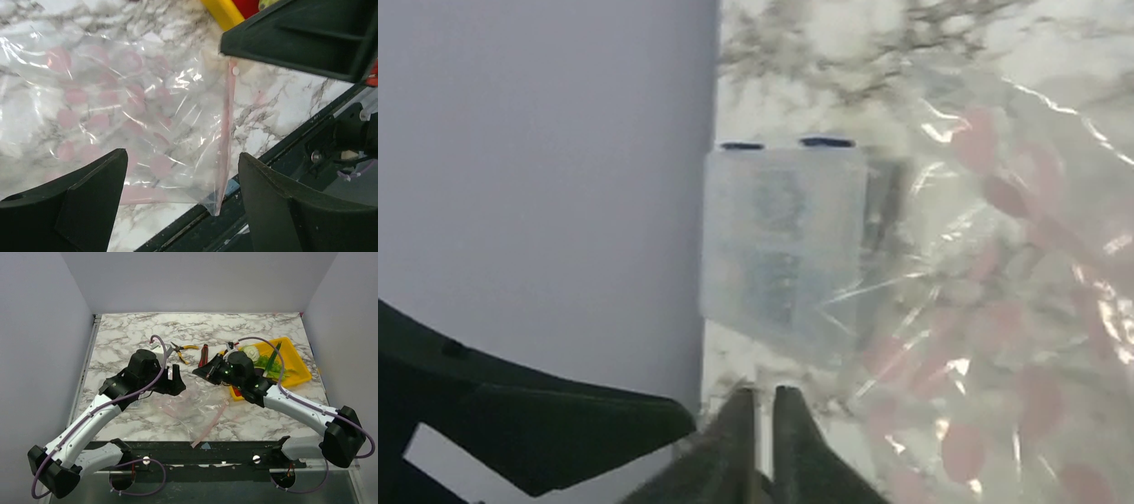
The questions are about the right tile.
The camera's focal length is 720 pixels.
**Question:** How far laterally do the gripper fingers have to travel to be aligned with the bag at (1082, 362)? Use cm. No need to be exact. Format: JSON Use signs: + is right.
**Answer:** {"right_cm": 14}

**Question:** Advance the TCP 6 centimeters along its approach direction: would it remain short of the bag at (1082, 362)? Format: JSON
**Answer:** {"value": true}

